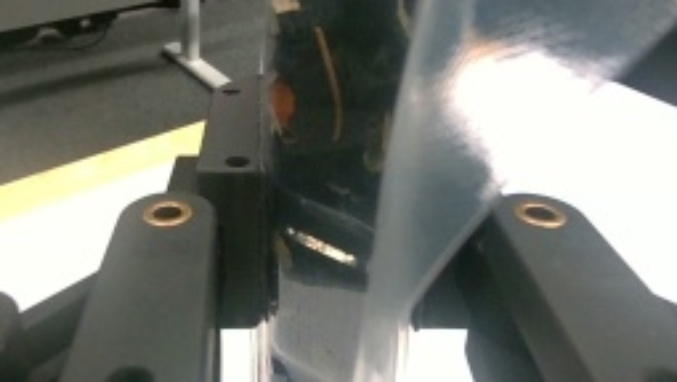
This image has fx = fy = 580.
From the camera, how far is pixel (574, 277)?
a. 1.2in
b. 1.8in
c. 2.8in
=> c. 2.8in
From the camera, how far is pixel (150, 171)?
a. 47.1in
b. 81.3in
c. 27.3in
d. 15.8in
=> d. 15.8in
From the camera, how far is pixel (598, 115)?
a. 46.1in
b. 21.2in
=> b. 21.2in
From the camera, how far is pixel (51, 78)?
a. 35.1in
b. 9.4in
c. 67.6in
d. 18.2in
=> c. 67.6in
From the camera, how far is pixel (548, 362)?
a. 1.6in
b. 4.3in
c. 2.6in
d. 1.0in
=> c. 2.6in
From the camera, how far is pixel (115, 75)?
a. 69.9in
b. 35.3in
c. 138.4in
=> a. 69.9in
